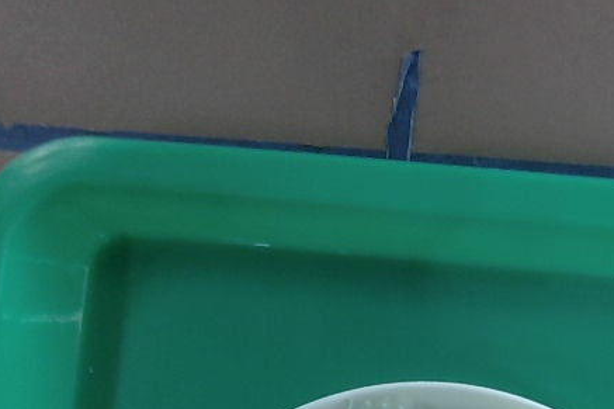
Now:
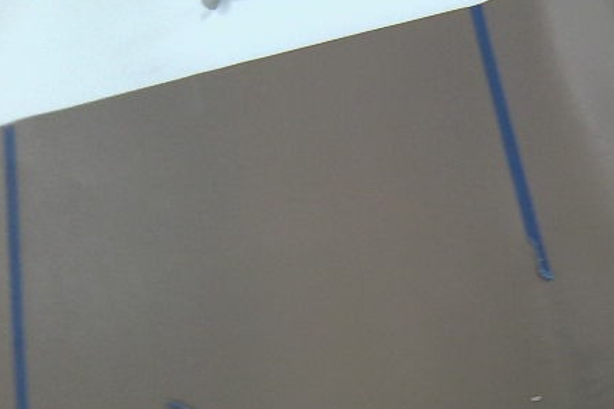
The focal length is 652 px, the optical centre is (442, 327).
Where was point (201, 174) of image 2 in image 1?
out of view
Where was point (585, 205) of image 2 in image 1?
out of view
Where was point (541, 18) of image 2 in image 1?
out of view
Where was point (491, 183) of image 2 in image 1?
out of view
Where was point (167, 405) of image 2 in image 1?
out of view
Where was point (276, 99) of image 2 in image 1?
out of view
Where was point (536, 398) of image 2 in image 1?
out of view
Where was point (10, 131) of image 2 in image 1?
out of view
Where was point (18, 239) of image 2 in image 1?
out of view
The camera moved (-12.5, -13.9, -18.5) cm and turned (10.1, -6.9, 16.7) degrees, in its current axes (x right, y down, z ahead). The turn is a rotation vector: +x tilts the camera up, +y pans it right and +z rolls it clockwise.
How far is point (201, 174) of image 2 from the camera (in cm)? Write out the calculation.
Same point in image 1: out of view, so can't triangulate
Estimated depth: about 51.2 cm
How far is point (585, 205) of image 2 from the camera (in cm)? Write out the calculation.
Same point in image 1: out of view, so can't triangulate
Estimated depth: about 46.1 cm
